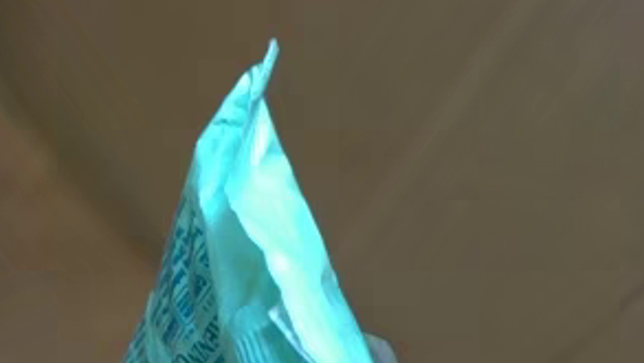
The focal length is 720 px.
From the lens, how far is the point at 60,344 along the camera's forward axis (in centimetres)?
48.2

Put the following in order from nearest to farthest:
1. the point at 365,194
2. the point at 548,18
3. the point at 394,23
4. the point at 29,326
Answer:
the point at 548,18, the point at 394,23, the point at 365,194, the point at 29,326

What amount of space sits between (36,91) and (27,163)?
75 mm

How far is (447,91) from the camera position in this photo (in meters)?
0.380

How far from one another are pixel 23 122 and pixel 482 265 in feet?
1.399

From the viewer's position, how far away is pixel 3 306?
48.4cm

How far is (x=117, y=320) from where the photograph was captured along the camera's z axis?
51.7cm

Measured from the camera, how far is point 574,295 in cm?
36.4

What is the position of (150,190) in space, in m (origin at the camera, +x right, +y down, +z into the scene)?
(-0.134, 0.008, 0.562)

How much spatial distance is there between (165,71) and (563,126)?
290mm

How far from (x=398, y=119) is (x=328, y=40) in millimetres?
63

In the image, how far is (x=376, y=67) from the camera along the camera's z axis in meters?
0.403

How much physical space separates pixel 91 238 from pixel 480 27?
0.350 meters

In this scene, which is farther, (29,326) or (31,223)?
(31,223)

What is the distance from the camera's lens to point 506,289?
388 millimetres

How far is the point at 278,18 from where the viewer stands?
0.440m

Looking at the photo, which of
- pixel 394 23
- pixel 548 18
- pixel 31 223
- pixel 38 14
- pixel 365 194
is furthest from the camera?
pixel 38 14

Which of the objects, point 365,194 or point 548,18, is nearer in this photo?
point 548,18

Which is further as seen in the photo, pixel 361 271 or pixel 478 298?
pixel 361 271

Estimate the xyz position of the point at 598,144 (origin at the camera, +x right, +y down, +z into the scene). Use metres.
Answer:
(0.131, -0.017, 0.337)

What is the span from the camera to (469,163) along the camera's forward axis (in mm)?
383

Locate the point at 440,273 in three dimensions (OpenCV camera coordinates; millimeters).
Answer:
(69, 54, 413)

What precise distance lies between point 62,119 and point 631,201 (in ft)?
1.522
